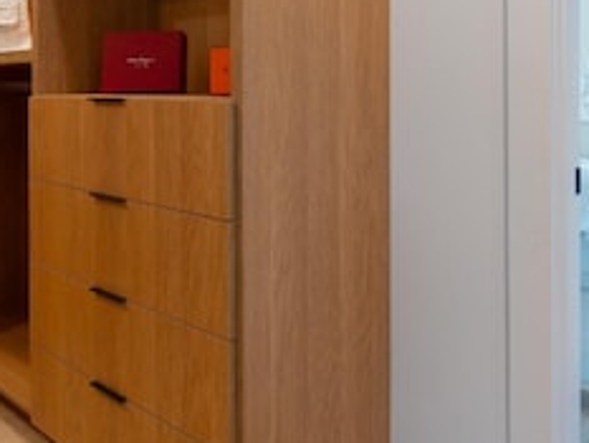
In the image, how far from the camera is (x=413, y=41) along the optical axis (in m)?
1.87

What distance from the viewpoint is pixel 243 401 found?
1696mm

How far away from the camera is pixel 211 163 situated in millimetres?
1666

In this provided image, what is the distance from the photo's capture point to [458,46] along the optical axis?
1789 millimetres

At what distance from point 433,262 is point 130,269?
727mm

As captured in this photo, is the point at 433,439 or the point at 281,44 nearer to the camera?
the point at 281,44

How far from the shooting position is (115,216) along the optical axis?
1.98 metres

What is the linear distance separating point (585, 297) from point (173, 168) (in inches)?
47.4

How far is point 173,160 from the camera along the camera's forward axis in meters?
1.77

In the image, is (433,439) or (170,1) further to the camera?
(170,1)

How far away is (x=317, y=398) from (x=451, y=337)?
34cm

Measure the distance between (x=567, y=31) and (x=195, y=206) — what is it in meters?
0.85

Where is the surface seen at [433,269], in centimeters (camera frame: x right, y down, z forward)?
(31, 10, 191)

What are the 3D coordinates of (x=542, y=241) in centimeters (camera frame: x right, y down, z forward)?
(50, 3, 171)

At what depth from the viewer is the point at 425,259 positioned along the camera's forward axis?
1.92 m

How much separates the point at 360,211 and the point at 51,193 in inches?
36.0

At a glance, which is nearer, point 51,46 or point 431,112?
point 431,112

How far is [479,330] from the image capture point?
184 cm

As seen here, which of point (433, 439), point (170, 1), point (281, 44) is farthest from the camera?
point (170, 1)

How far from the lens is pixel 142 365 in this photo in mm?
1944

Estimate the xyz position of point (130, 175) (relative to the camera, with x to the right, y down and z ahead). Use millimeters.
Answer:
(-410, -114, 1905)

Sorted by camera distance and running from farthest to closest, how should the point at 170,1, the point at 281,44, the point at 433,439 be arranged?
the point at 170,1
the point at 433,439
the point at 281,44

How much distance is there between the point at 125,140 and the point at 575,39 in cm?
103
